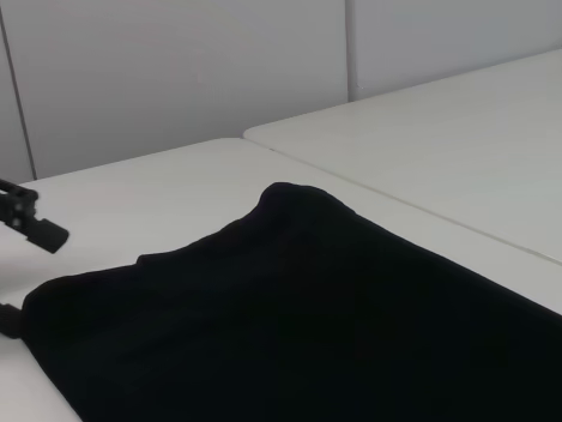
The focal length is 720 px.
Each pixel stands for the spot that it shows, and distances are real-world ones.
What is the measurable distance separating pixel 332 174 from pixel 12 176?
389mm

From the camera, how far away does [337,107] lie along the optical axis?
3.038ft

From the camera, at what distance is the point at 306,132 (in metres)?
0.83

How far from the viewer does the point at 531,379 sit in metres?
0.37

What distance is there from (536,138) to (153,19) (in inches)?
17.19

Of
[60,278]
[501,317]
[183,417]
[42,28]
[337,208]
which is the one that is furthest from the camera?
[42,28]

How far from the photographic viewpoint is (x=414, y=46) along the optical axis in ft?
3.21

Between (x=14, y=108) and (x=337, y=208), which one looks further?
(x=14, y=108)

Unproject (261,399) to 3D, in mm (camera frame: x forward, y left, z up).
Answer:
(377, 10, -97)

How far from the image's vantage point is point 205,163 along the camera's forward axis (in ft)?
2.47

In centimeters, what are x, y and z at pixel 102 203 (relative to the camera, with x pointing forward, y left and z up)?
(66.7, 16.4, 0.7)

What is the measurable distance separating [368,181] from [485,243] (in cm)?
16.3

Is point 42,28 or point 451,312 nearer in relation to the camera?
point 451,312

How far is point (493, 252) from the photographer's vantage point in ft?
1.67

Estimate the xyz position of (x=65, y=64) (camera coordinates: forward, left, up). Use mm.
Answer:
(806, 239, 163)

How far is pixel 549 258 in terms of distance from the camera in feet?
1.62

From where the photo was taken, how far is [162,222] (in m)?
0.61

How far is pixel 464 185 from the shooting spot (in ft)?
2.07

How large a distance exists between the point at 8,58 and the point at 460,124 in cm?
50.3

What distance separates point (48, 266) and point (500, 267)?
12.92 inches

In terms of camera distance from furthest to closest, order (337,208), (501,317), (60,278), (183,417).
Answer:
(337,208), (60,278), (501,317), (183,417)

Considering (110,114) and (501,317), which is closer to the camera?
(501,317)

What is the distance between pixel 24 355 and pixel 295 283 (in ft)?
0.56
